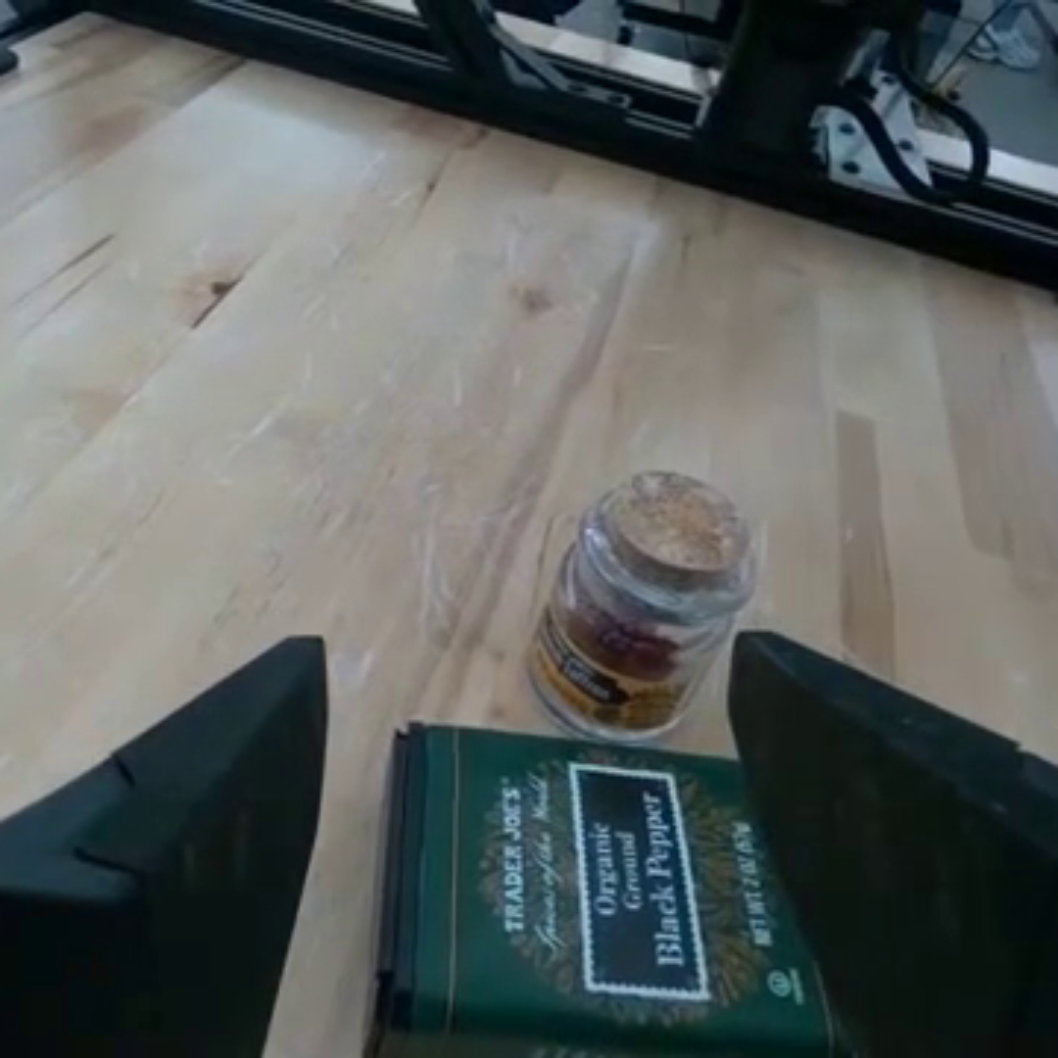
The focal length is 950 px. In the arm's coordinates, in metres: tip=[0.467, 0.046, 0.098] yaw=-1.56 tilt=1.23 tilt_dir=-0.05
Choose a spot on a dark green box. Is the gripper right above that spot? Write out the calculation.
Dark green box: pixel (603, 944)
Spot straight below the gripper: (430, 959)
Offset right in the image ≈ 0.030 m
Offset up in the image ≈ 0.005 m
Image right, in the arm's axes = (cos(yaw), sin(yaw)) = (cos(-1.56), sin(-1.56)) = (0.011, -1.000)
Image up, in the arm's axes = (-sin(yaw), cos(yaw)) = (1.000, 0.011)
Move = offset right × image right + offset up × image up = 0.030 × (0.011, -1.000) + 0.005 × (1.000, 0.011) = (0.005, -0.030) m
Target = tip + move = (0.467, 0.046) + (0.005, -0.030) = (0.472, 0.016) m
Distance to move = √(0.005² + (-0.030)²) = 0.030 m
Lined up (within 0.02 m)? 0.030 ≥ 0.02, so no
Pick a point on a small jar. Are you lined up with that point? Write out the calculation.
Small jar: pixel (656, 577)
Spot straight below the gripper: (430, 959)
Offset right in the image ≈ 0.042 m
Offset up in the image ≈ 0.072 m
Image right, in the arm's axes = (cos(yaw), sin(yaw)) = (cos(-1.56), sin(-1.56)) = (0.011, -1.000)
Image up, in the arm's axes = (-sin(yaw), cos(yaw)) = (1.000, 0.011)
Move = offset right × image right + offset up × image up = 0.042 × (0.011, -1.000) + 0.072 × (1.000, 0.011) = (0.072, -0.041) m
Target = tip + move = (0.467, 0.046) + (0.072, -0.041) = (0.539, 0.005) m
Distance to move = √(0.072² + (-0.041)²) = 0.083 m
Lined up (within 0.02 m)? 0.083 ≥ 0.02, so no
